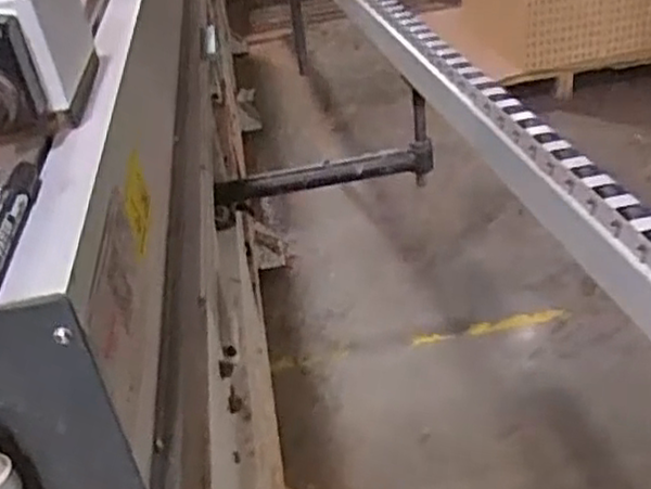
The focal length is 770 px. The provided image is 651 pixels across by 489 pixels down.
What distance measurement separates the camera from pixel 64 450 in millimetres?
394

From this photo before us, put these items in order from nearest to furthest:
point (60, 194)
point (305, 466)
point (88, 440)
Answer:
1. point (88, 440)
2. point (60, 194)
3. point (305, 466)

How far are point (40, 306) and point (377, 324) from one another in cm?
200.9

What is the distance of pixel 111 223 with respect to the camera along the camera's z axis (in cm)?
47.2

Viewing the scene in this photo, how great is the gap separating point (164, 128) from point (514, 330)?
1.52 meters

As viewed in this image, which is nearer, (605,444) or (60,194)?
(60,194)

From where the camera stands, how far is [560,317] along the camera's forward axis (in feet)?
7.43

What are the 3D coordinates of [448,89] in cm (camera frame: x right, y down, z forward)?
(20.5, -25.8, 129.9)

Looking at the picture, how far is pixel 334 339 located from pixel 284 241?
0.59 m

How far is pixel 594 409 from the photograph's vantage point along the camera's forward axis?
1911mm

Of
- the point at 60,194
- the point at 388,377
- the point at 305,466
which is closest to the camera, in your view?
the point at 60,194

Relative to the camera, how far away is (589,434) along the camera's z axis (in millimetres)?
1816

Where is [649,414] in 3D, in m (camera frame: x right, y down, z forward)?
(0.794, 0.418, 1.903)

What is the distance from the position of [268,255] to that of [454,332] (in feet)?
2.35

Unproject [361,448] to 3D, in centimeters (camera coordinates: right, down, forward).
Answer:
(9.6, 53.8, 203.2)

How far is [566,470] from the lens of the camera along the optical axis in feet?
5.66

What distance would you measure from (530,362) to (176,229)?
60.18 inches

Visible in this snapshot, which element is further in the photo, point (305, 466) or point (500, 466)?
point (305, 466)

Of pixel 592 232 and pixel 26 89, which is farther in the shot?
pixel 592 232

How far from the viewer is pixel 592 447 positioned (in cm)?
178.3

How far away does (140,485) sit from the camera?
41.8 cm

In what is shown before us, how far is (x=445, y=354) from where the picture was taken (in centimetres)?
215.1

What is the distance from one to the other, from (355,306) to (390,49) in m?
0.97
